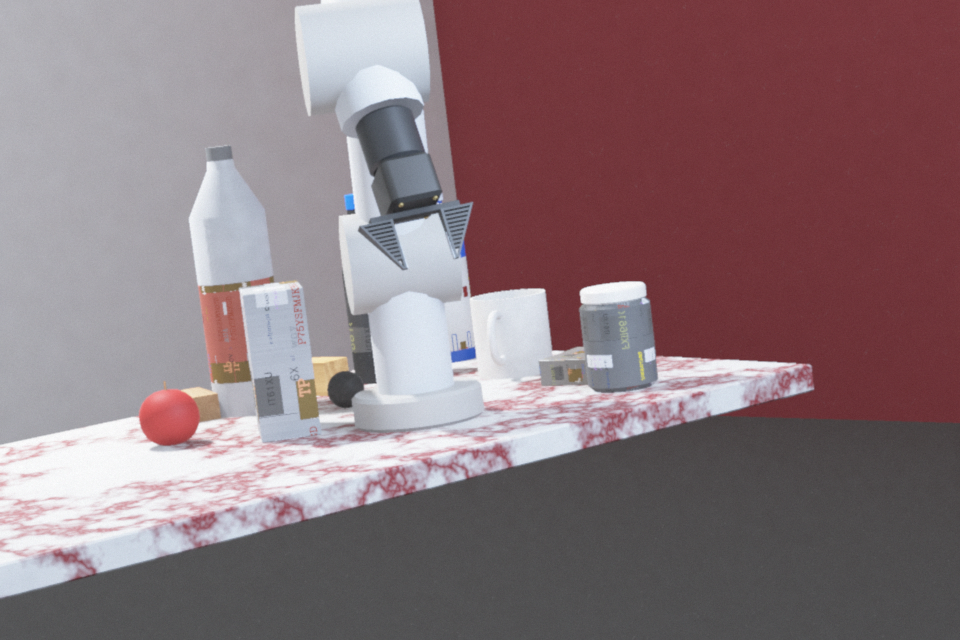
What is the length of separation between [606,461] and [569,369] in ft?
11.71

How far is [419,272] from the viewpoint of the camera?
2.25 meters

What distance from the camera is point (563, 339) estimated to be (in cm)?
687.6

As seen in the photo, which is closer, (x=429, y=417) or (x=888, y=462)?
(x=429, y=417)

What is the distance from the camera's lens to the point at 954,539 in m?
4.62

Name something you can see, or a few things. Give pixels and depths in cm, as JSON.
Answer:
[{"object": "box", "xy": [280, 361], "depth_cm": 228.8}, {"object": "ball", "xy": [344, 388], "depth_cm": 244.7}]

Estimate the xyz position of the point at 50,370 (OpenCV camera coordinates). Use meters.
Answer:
(-1.179, 0.139, 5.941)

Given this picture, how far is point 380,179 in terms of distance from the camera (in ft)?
6.65

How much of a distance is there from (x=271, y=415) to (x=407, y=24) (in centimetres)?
47.8

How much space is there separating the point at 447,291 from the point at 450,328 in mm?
472

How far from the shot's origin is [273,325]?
2.28 meters

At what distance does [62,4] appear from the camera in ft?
19.61

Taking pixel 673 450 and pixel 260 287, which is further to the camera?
pixel 673 450

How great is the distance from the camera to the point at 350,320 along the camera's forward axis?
104.22 inches

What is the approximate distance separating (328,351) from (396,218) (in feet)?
15.35

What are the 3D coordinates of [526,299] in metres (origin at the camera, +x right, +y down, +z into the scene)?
(0.055, -0.024, 2.544)

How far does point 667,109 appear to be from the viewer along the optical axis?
6439mm

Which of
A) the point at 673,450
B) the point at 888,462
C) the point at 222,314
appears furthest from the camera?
the point at 673,450
